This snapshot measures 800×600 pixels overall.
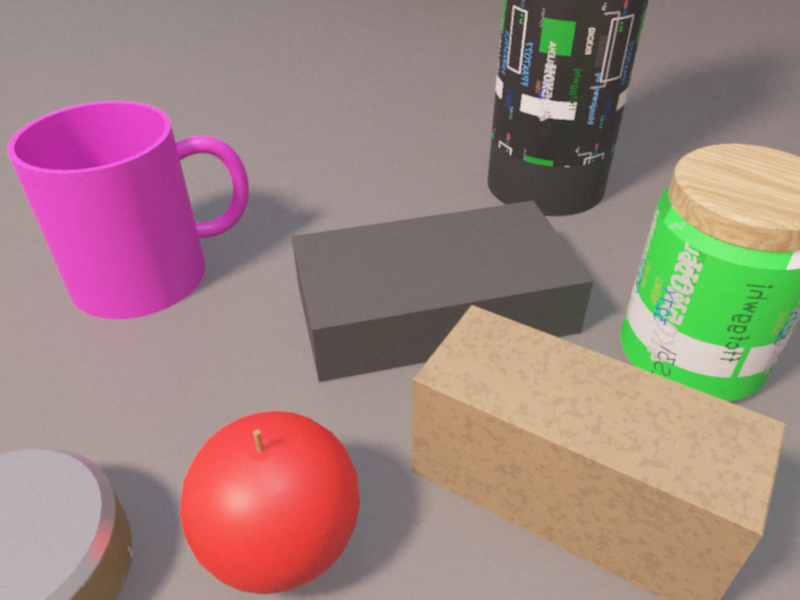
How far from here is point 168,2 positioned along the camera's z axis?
841 millimetres

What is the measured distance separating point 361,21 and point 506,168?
41.1cm

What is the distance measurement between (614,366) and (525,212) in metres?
0.154

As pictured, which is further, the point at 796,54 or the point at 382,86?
the point at 796,54

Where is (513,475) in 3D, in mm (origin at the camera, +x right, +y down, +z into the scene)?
(46, 71, 271)

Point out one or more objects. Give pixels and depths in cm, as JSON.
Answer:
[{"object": "jar", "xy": [719, 272], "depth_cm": 29.0}]

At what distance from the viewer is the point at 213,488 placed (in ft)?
0.782

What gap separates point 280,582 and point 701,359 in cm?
21.7

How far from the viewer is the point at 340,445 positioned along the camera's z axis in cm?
26.6

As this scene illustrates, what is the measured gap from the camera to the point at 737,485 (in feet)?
0.758

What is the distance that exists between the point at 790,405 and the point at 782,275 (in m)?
0.095

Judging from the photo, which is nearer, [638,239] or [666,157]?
[638,239]

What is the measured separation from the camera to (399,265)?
0.366 meters

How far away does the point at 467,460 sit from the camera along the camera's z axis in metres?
0.282

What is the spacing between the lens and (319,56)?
0.702 m

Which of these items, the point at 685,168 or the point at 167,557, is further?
the point at 685,168

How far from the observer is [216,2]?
33.07 inches

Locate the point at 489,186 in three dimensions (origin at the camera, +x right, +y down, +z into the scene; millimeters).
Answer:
(67, -85, 500)
